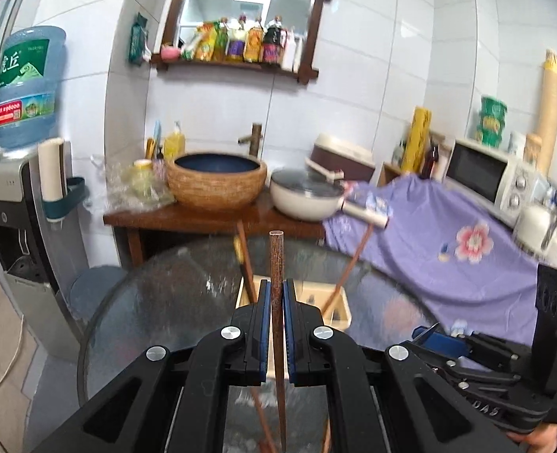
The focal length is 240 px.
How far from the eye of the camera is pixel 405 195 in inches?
40.30

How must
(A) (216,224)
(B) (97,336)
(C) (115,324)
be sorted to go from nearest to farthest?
1. (B) (97,336)
2. (C) (115,324)
3. (A) (216,224)

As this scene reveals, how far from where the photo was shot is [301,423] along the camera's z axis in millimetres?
270

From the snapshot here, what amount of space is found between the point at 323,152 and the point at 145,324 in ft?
2.98

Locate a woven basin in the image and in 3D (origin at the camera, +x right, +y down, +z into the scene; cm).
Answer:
(215, 178), at (-19.6, -14.9, 73.1)

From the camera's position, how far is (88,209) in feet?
2.11

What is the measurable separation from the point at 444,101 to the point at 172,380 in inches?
58.33

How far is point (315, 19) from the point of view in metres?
0.82

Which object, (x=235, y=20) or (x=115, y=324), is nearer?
(x=115, y=324)

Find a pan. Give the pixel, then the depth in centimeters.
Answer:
[306, 194], 79.8 centimeters

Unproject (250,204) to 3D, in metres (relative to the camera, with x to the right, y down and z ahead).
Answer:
(-0.108, -0.085, 0.931)

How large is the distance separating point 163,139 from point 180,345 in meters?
0.96

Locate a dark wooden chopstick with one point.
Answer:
[277,273]

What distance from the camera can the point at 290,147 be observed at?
1.16m

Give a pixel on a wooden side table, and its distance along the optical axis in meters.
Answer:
(199,215), 0.792 meters

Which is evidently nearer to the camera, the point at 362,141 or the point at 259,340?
the point at 259,340

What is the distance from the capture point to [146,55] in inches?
24.71

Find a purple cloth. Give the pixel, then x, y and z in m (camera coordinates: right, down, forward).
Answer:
(456, 250), at (0.658, 0.090, 0.719)

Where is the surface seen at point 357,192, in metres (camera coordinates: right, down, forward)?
(0.312, -0.133, 0.921)

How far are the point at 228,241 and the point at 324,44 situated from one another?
40.05 inches

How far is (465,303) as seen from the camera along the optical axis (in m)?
0.58

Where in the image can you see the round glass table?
(152,301)

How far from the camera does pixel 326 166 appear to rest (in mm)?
992
